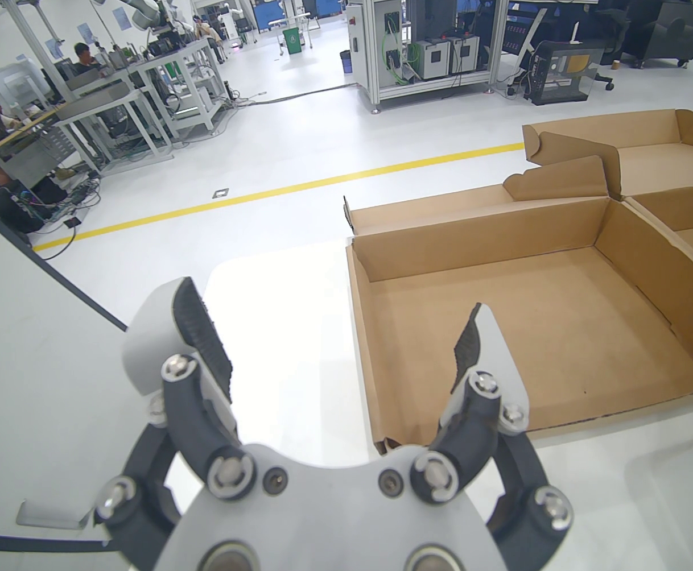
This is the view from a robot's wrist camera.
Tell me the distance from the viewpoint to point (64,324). 40.0 cm
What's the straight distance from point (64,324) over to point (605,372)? 72.0 cm
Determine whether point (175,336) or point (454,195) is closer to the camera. Point (175,336)
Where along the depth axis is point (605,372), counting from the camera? 24.4 cm
